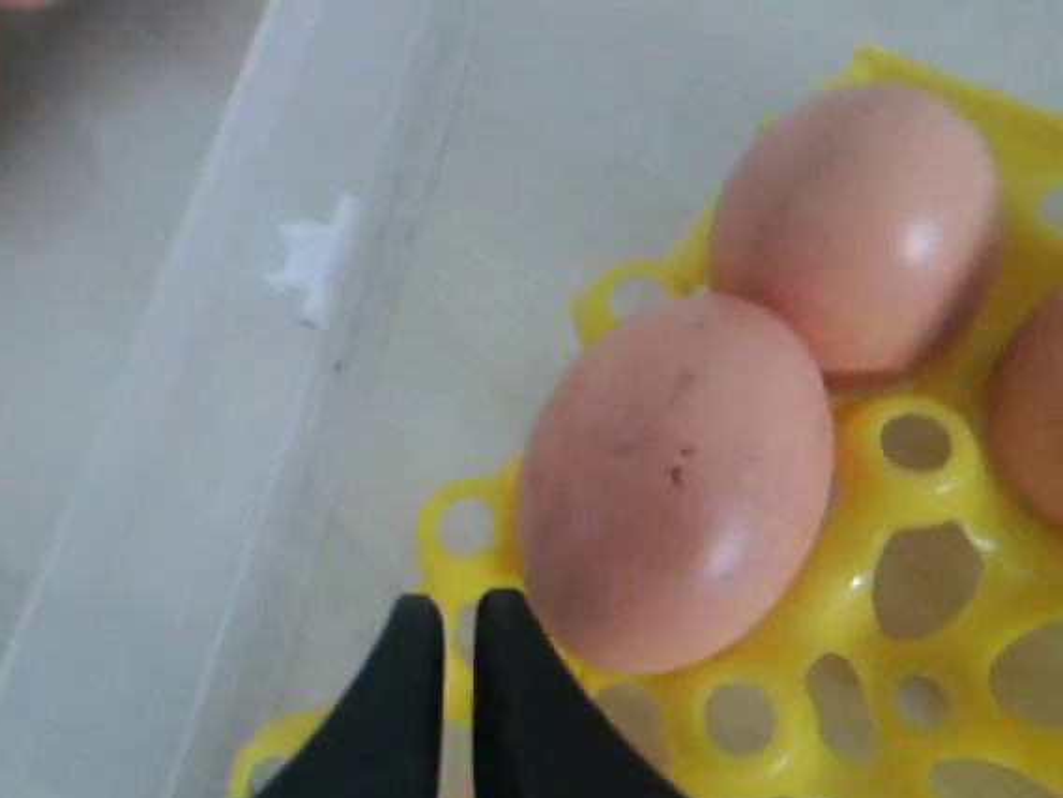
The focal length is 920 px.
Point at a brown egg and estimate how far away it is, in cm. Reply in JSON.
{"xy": [674, 491], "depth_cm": 12.0}
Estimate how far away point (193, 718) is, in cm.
19.0
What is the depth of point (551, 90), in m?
0.24
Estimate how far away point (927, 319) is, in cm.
13.5
